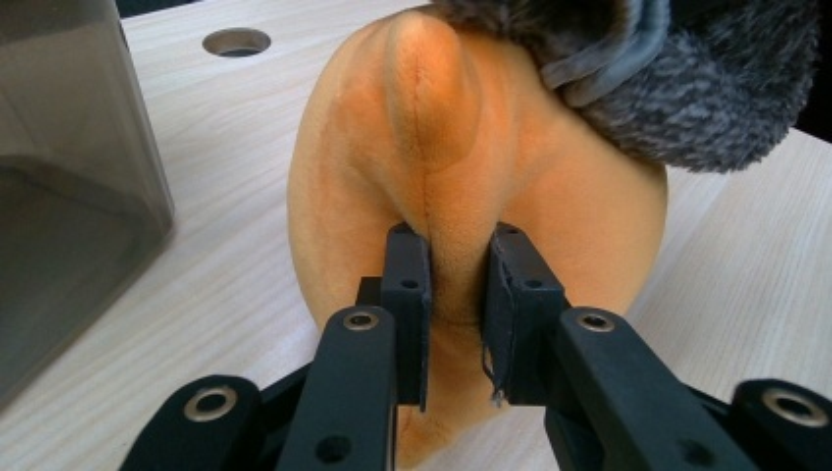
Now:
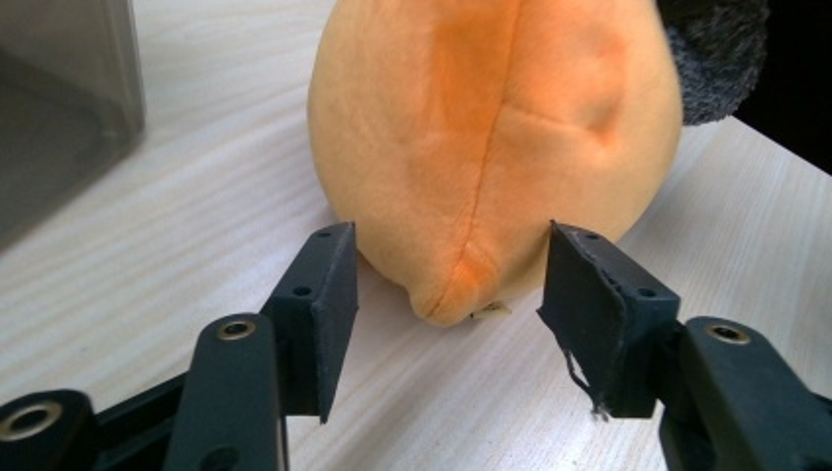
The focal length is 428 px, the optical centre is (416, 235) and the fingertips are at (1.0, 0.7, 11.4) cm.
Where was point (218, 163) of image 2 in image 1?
[240, 249]
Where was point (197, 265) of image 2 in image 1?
[222, 352]
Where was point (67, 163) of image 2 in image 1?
[110, 268]
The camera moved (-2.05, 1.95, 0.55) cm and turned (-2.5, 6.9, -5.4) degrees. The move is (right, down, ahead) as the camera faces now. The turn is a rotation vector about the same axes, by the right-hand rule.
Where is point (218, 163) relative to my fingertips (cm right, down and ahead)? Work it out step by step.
In image 1: (240, 249)
Lens distortion: small
Corrected for the turn = (240, 249) rotated by (2.5, -6.9, 5.4) degrees = (177, 210)
Parallax in y = 210 − 163 = 47 px
Pixels from centre = 210 − 235 = -25 px
Depth = (focal length × move down − pixels from centre × move ahead) / parallax = (428 × 1.95 − (-25) × 0.55) / 47 = (834.6 − (-13.75)) / 47 = 848.35 / 47 = 18.1 cm
Right of the camera = (x − centre x) × depth / focal length = (218 − 416) × 18.1 / 428 = -8.4 cm
Down from the camera = (y − centre y) × depth / focal length = (163 − 235) × 18.1 / 428 = -3.0 cm
From the fingertips = (right, down, depth) − fingertips = (-8.4, -3.0, 18.1) − (1.0, 0.7, 11.4) = (-9.4, -3.7, 6.7) cm
Between the fingers? no
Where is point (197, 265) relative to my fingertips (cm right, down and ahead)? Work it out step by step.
In image 1: (222, 352)
Lens distortion: small
Corrected for the turn = (222, 352) rotated by (2.5, -6.9, 5.4) degrees = (148, 317)
Parallax in y = 317 − 265 = 52 px
Pixels from centre = 317 − 235 = 82 px
Depth = (focal length × move down − pixels from centre × move ahead) / parallax = (428 × 1.95 − 82 × 0.55) / 52 = (834.6 − 45.1) / 52 = 789.5 / 52 = 15.2 cm
Right of the camera = (x − centre x) × depth / focal length = (197 − 416) × 15.2 / 428 = -7.8 cm
Down from the camera = (y − centre y) × depth / focal length = (265 − 235) × 15.2 / 428 = 1.1 cm
From the fingertips = (right, down, depth) − fingertips = (-7.8, 1.1, 15.2) − (1.0, 0.7, 11.4) = (-8.8, 0.4, 3.8) cm
Between the fingers? no
